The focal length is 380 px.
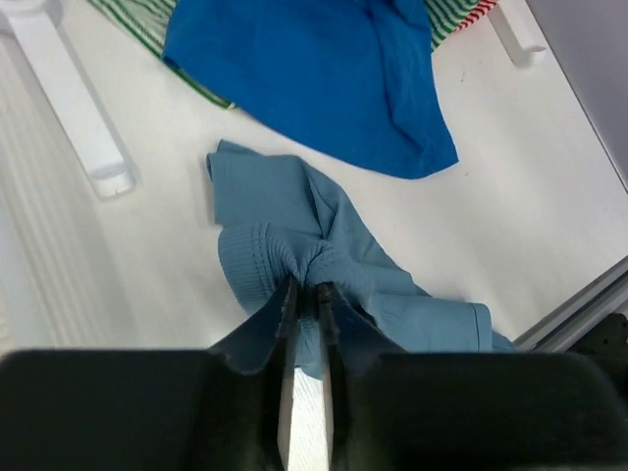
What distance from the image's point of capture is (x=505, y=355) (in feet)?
0.114

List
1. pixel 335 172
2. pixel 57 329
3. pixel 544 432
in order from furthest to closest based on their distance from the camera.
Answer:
1. pixel 335 172
2. pixel 57 329
3. pixel 544 432

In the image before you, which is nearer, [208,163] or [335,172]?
[208,163]

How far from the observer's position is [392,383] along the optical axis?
0.035 meters

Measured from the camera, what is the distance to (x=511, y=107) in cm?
48.2

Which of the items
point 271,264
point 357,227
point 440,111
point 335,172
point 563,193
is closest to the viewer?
point 271,264

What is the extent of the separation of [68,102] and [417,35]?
1.093 feet

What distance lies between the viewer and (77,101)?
0.301 meters

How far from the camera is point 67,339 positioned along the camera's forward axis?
28.4 centimetres

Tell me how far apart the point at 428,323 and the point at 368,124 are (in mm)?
209

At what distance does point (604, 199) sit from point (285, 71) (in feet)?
1.484

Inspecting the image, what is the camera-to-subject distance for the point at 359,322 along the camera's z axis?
0.098 metres

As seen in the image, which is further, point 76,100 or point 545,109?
point 545,109

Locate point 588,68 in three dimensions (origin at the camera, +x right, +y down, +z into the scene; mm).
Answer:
(407, -255, 565)

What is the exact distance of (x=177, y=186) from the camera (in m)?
0.332

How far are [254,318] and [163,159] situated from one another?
27.4cm

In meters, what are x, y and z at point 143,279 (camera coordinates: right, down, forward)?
(-0.139, 0.033, 0.309)

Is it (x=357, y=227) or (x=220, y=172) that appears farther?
(x=357, y=227)

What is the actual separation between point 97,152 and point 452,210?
34.7cm

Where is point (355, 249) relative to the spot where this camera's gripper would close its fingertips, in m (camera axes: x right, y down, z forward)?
(0.038, -0.010, 0.200)

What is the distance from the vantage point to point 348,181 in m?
0.386

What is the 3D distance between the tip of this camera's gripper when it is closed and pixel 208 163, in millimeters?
214

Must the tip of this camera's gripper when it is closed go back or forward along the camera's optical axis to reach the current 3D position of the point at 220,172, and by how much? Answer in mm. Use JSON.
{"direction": "forward", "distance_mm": 172}

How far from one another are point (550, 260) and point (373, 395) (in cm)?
49.6

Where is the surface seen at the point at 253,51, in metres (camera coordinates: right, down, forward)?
(-0.059, -0.179, 0.363)

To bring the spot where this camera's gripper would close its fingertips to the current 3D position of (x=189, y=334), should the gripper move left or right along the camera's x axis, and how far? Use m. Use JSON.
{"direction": "left", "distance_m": 0.101}

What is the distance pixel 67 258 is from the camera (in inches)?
11.59
